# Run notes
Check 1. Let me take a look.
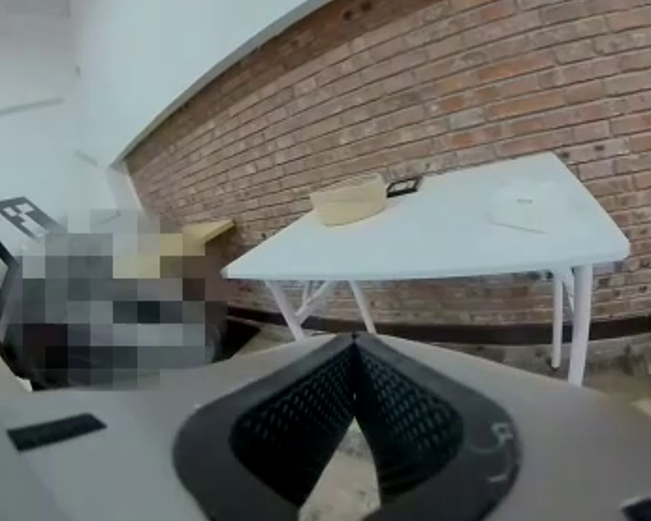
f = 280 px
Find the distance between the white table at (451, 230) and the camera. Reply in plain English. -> About 46.5cm.
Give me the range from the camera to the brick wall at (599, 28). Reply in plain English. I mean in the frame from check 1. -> It's 38.7cm away.
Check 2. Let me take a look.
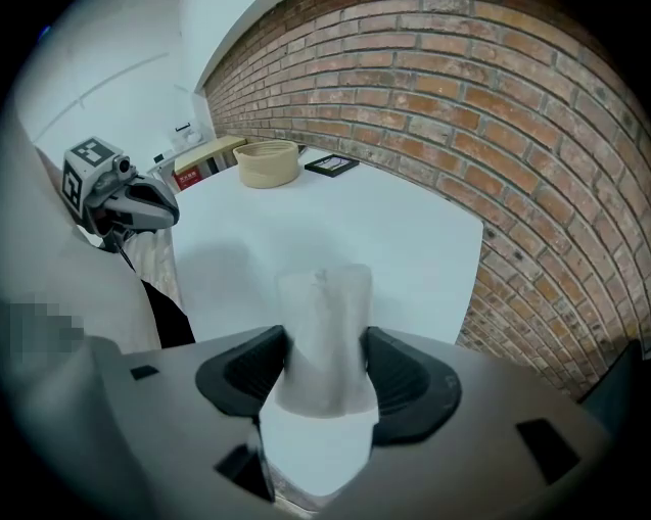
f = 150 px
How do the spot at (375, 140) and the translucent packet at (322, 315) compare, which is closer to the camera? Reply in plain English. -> Should be the translucent packet at (322, 315).
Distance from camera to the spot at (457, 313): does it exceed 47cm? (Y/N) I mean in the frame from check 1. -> Y.
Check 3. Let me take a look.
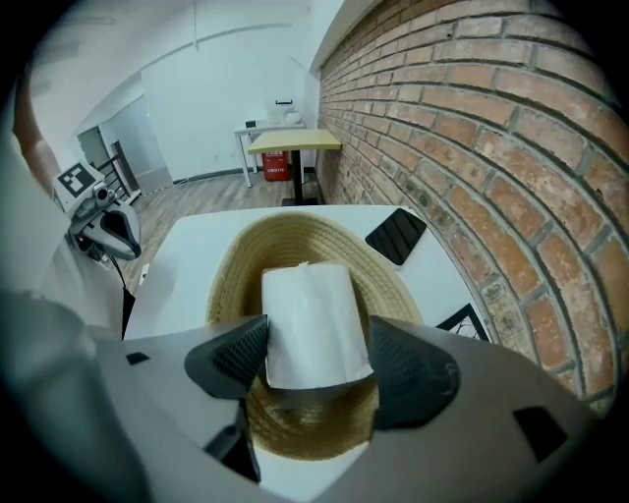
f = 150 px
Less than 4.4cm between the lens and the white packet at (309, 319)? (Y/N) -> N.
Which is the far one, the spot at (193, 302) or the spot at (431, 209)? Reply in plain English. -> The spot at (431, 209), by depth.
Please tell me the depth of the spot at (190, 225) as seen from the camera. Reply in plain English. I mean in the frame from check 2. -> It's 29.5cm away.
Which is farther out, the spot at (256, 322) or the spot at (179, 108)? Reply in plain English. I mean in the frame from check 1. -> The spot at (256, 322) is more distant.
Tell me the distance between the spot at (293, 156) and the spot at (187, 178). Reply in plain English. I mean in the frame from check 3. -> 255.3cm or so.
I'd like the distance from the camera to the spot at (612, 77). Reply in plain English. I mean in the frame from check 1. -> 43.5cm.
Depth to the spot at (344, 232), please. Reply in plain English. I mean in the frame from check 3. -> Estimated at 14.8cm.
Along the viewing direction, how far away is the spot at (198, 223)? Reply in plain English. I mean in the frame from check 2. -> Its depth is about 29.7cm.
